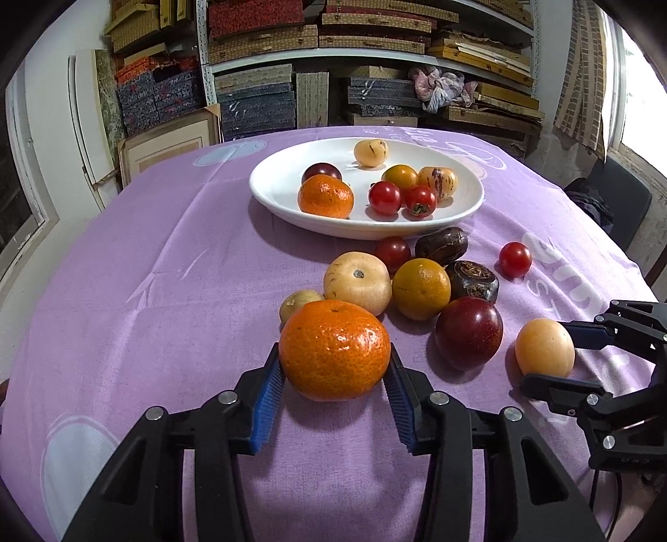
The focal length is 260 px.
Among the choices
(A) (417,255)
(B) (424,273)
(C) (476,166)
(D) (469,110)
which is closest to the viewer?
(B) (424,273)

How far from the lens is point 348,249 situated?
0.694 feet

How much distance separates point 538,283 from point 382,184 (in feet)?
0.560

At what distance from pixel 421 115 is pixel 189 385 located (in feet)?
4.799

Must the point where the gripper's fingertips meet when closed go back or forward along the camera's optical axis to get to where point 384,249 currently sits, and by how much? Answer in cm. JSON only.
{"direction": "forward", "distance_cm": 5.0}

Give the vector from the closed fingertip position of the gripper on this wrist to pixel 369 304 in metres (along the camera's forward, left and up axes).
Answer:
(0.014, -0.020, 0.023)

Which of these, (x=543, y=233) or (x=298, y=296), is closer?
(x=298, y=296)

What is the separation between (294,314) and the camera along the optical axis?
0.105 metres

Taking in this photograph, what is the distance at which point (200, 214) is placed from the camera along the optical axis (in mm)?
274

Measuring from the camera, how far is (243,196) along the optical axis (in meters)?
0.296

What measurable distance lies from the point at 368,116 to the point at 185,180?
1076 millimetres

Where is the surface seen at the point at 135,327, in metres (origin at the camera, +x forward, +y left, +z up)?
(0.160, 0.161, -0.036)

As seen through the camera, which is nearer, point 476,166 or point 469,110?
point 476,166

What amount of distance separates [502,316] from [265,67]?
137.8 cm

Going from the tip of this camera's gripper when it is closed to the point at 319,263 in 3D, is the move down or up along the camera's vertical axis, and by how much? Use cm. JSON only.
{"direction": "up", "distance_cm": 5.1}

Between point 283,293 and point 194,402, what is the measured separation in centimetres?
9.6

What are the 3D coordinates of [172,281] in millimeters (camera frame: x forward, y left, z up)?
(196, 144, 2)

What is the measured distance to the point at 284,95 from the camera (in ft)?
3.301

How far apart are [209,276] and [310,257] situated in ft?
0.287

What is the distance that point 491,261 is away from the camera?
19.8 cm

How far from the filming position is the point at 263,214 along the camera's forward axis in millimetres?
260

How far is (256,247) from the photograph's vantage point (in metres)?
0.221

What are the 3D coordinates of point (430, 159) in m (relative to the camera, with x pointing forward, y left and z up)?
(0.307, -0.132, 0.172)

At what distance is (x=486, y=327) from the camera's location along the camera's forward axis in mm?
115

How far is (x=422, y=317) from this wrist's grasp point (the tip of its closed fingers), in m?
0.056

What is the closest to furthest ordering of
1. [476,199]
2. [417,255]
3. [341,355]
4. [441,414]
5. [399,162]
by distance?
[441,414] → [341,355] → [417,255] → [476,199] → [399,162]

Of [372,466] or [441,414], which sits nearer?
[441,414]
